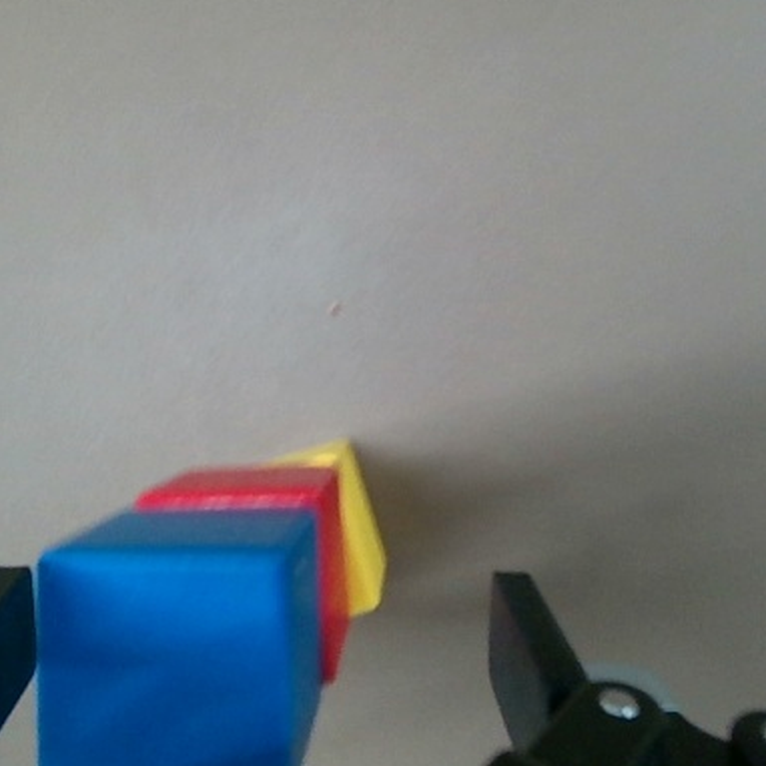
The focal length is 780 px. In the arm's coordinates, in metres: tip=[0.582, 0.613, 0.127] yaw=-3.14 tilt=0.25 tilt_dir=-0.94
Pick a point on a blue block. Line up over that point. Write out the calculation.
Blue block: pixel (187, 648)
Going straight down, the gripper lands at: (270, 592)
Offset right in the picture ≈ -0.009 m
Offset up in the picture ≈ -0.003 m
Picture right, in the arm's axes = (cos(yaw), sin(yaw)) = (cos(-3.14), sin(-3.14)) = (-1.000, -0.002)
Picture up, in the arm's axes = (-sin(yaw), cos(yaw)) = (0.002, -1.000)
Move = offset right × picture right + offset up × picture up = -0.009 × (-1.000, -0.002) + (-0.003) × (0.002, -1.000) = (0.009, 0.003) m
New position = tip + move = (0.582, 0.613) + (0.009, 0.003) = (0.591, 0.616) m
Distance to move = √(0.009² + 0.003²) = 0.009 m
Already lined up (within 0.02 m)? 0.009 < 0.02, so yes
